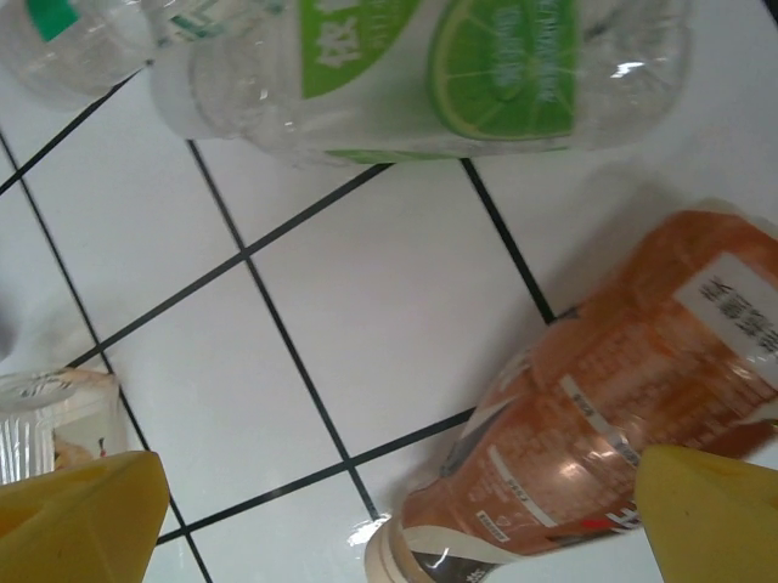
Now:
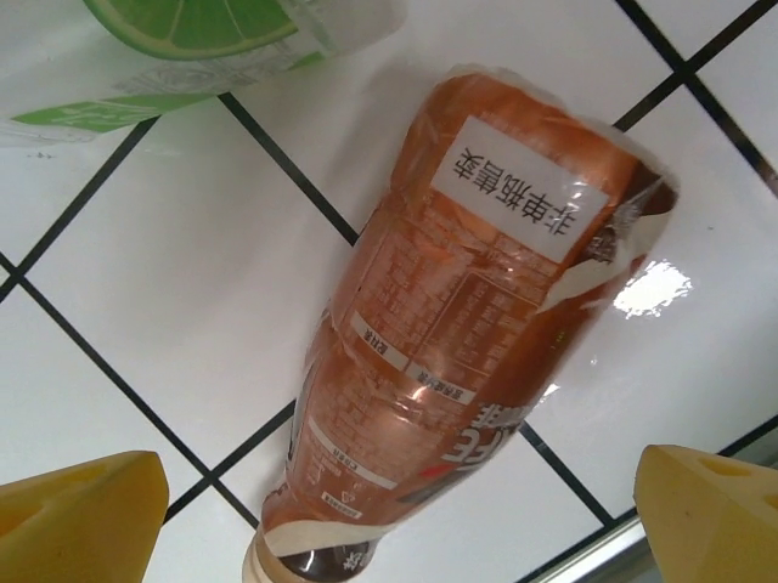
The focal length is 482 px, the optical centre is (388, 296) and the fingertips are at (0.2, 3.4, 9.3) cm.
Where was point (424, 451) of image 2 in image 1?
[596, 505]
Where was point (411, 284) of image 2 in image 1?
[632, 369]
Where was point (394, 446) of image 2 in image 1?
[570, 493]
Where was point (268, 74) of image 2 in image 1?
[517, 152]
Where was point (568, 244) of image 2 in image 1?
out of view
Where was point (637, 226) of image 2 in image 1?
out of view
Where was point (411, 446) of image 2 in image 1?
[586, 498]
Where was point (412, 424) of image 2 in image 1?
[595, 480]
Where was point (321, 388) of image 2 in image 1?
[513, 425]
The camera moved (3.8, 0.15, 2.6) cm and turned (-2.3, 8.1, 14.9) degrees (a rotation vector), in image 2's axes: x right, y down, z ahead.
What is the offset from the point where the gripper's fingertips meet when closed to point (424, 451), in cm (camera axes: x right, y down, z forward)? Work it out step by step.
In image 1: (596, 505)
Lens distortion: small
Without the rotation = (596, 505) rotated by (2.3, -8.1, -14.9) degrees = (558, 424)
Disparity in x = 558 - 424 = 134 px
Pixels from centre = 558 - 388 = 170 px
Depth = (focal length × move right - pixels from centre × move ahead) / disparity = (482 × 3.8 - 170 × 2.6) / 134 = (1831.6 - 442) / 134 = 1389.6 / 134 = 10.4 cm
Right of the camera = (x - centre x) × depth / focal length = (424 - 388) × 10.4 / 482 = 0.8 cm
Down from the camera = (y - centre y) × depth / focal length = (451 - 296) × 10.4 / 482 = 3.3 cm
Offset = (right, down, depth) - fingertips = (0.8, 3.3, 10.4) - (0.2, 3.4, 9.3) = (0.6, -0.1, 1.1) cm
Between the fingers? maybe
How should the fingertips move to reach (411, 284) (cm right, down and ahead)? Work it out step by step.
In image 1: (632, 369)
Lens distortion: small
Without the rotation = (632, 369) rotated by (2.3, -8.1, -14.9) degrees = (559, 293)
Disparity in x = 559 - 411 = 148 px
Pixels from centre = 559 - 388 = 171 px
Depth = (focal length × move right - pixels from centre × move ahead) / disparity = (482 × 3.8 - 171 × 2.6) / 148 = (1831.6 - 444.6) / 148 = 1387 / 148 = 9.4 cm
Right of the camera = (x - centre x) × depth / focal length = (411 - 388) × 9.4 / 482 = 0.4 cm
Down from the camera = (y - centre y) × depth / focal length = (284 - 296) × 9.4 / 482 = -0.2 cm
Offset = (right, down, depth) - fingertips = (0.4, -0.2, 9.4) - (0.2, 3.4, 9.3) = (0.2, -3.6, 0.1) cm
Between the fingers? no
